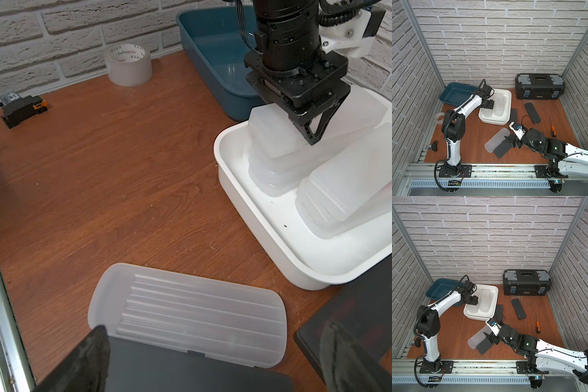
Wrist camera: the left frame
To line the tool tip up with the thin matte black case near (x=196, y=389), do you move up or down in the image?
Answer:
down
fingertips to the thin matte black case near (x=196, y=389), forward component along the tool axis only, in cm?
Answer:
around 7.9 cm
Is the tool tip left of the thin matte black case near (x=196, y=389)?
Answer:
no
